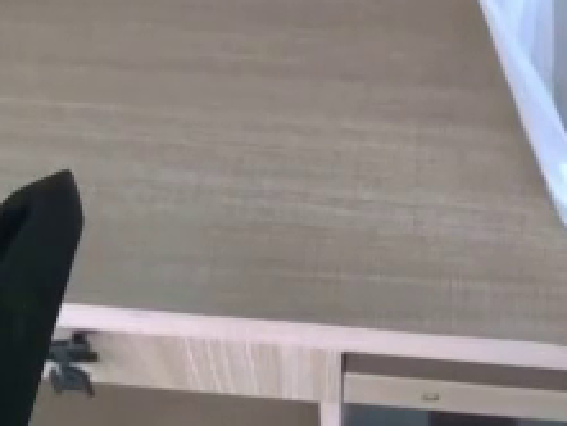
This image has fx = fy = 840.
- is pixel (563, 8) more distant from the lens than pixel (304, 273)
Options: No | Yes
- Yes
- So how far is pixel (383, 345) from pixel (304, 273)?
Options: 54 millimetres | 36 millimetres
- 54 millimetres
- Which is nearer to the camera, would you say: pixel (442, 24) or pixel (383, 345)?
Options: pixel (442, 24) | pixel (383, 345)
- pixel (383, 345)
